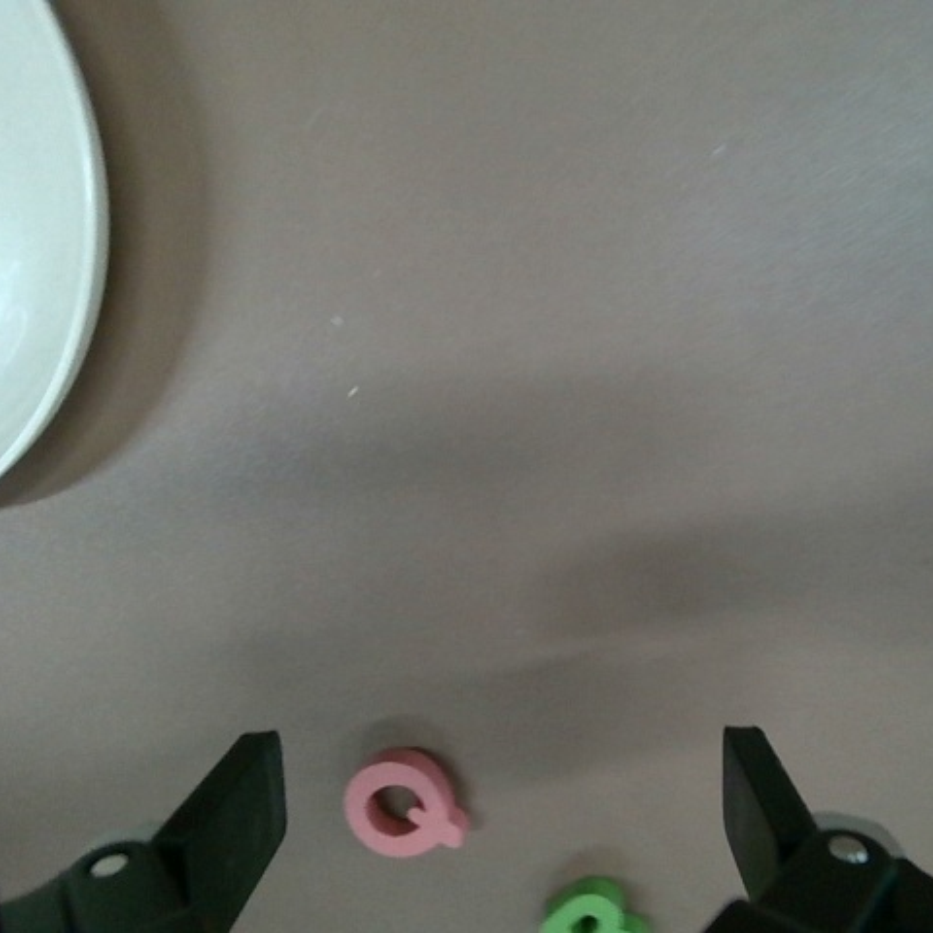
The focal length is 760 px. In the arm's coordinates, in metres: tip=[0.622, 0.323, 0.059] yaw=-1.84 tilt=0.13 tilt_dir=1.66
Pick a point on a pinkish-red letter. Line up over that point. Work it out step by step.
Pinkish-red letter: pixel (403, 805)
Spot straight below the gripper: (539, 637)
Error right in the picture ≈ -0.045 m
Error up in the picture ≈ -0.058 m
Picture right, in the arm's axes = (cos(yaw), sin(yaw)) = (cos(-1.84), sin(-1.84)) = (-0.266, -0.964)
Picture up, in the arm's axes = (-sin(yaw), cos(yaw)) = (0.964, -0.266)
Move = error right * picture right + error up * picture up = -0.045 * (-0.266, -0.964) + (-0.058) * (0.964, -0.266) = (-0.044, 0.059) m
New position = tip + move = (0.622, 0.323) + (-0.044, 0.059) = (0.578, 0.382) m
Length of the move = sqrt((-0.044)^2 + 0.059^2) = 0.074 m
Lined up to begin with (within 0.02 m)? 0.074 >= 0.02, so no
